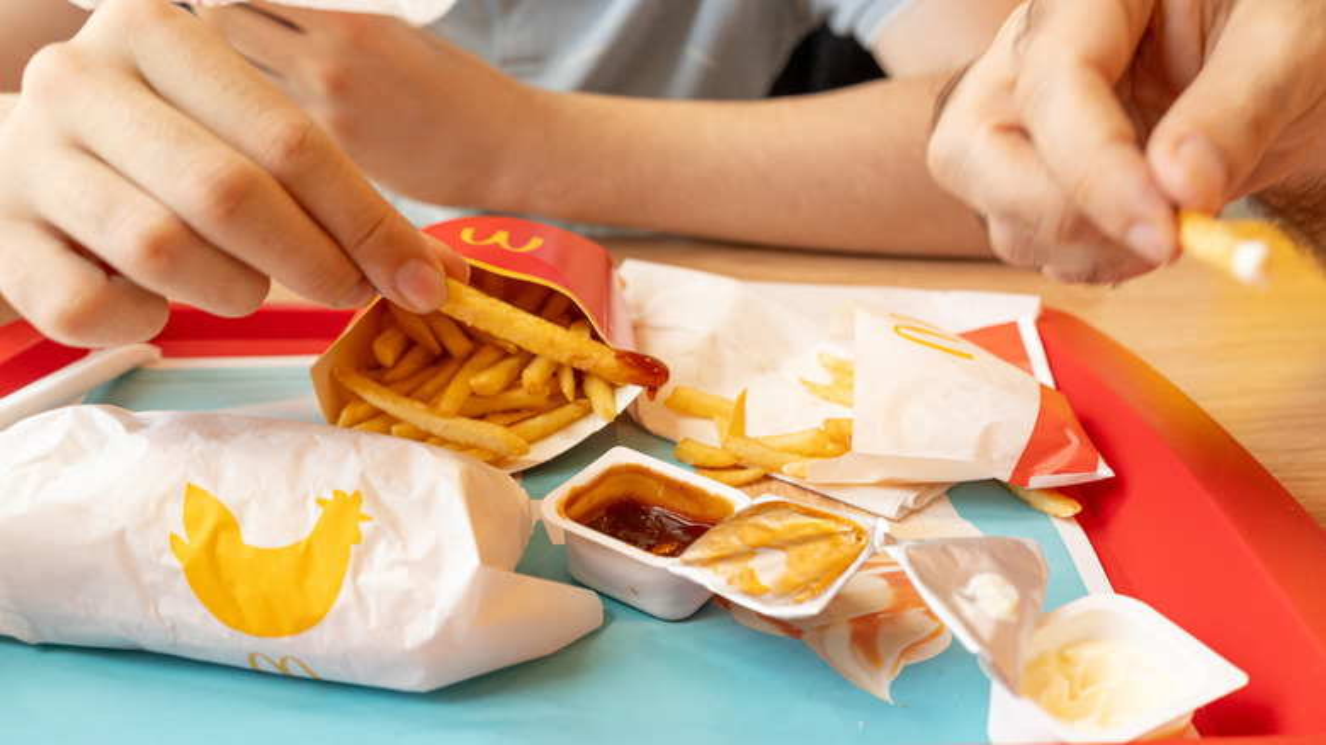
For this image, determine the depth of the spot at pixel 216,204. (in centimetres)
30.3 centimetres
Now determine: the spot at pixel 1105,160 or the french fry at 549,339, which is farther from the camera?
the french fry at 549,339
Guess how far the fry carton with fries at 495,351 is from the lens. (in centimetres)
41.5 centimetres
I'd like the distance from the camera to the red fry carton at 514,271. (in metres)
0.416 metres
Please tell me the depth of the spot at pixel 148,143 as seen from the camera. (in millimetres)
307 millimetres
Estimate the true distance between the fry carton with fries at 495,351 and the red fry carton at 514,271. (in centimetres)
2.7 centimetres
